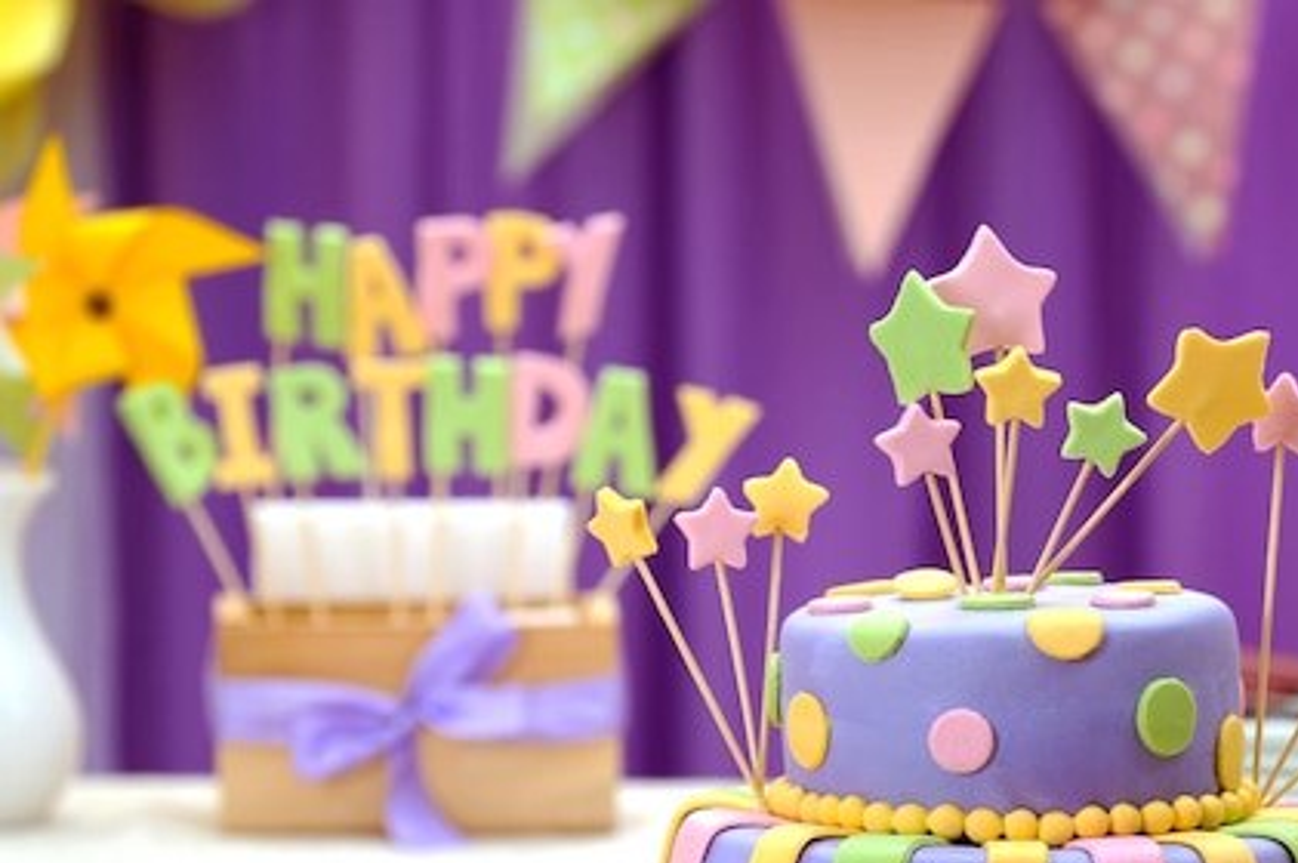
<question>I'm curious how long the purple ribbon bow on box located at (417, 707) is. Report lengths in centimetres.</question>
<answer>22cm</answer>
<question>Straight-line distance, the purple ribbon bow on box located at (417, 707) to the birthday cake located at (1009, 790) (centimetres)?</question>
<answer>90cm</answer>
<question>For this image, determine the depth of the purple ribbon bow on box located at (417, 707). Report lengths in centimetres.</question>
<answer>231cm</answer>
